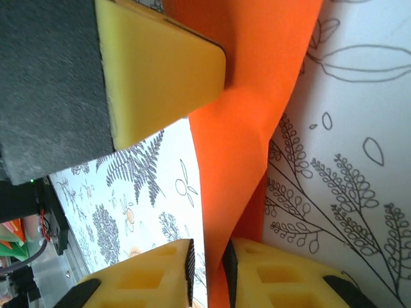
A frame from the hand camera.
Estimate depth: the paper near <244, 128>. 8.0 centimeters.
Work out how far pixel <307, 287> is from the camera's viewpoint. 5.8 centimeters.
How far from the paper near <244, 128> is pixel <220, 173>? 1.9 centimeters.
Can you tell how far pixel <183, 212> is from the camera? 12.1 centimeters.
is pixel <129, 237> further away than 30 centimeters from cam No.
From the camera, how far is pixel <177, 23>? 6.5 centimeters.
I wonder if pixel <220, 173> is further away from the camera than pixel <346, 240>. Yes.
